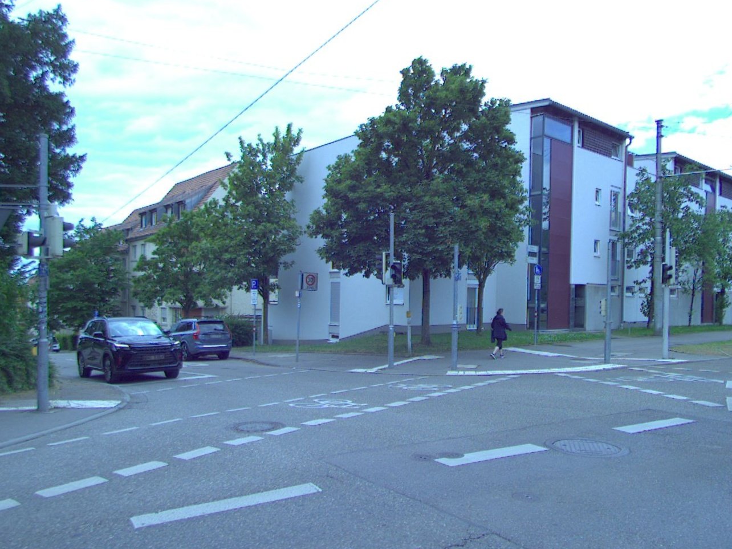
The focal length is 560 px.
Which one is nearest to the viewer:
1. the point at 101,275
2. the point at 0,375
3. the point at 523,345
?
the point at 0,375

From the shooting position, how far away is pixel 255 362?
59.6 feet

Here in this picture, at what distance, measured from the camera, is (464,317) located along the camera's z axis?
28.6 meters

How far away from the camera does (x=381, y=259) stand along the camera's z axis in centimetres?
1638

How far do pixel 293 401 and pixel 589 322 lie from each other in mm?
26159

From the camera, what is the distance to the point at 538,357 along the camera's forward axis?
1674 cm

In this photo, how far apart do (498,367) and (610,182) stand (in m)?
22.4

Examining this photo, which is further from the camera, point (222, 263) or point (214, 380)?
point (222, 263)

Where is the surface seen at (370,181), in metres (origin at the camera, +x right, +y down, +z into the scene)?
(0.12, -3.00, 19.01)

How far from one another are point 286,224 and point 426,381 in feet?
57.8

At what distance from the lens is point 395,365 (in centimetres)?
1556

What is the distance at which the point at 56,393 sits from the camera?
9.59 metres

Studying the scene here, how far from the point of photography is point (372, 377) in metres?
12.7

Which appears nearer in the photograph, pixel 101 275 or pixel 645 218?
pixel 645 218

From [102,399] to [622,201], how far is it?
110 feet

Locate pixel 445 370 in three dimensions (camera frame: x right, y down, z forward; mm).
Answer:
(2013, 2359, 14262)

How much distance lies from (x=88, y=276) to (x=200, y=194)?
1231 cm

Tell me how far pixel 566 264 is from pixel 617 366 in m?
16.2

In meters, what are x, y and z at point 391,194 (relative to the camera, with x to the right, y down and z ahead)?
(0.85, -2.56, 18.95)

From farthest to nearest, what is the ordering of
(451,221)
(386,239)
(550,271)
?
(550,271), (386,239), (451,221)

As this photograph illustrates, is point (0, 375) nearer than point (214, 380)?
Yes

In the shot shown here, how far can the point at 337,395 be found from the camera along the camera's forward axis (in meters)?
9.60

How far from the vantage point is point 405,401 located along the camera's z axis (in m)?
8.81
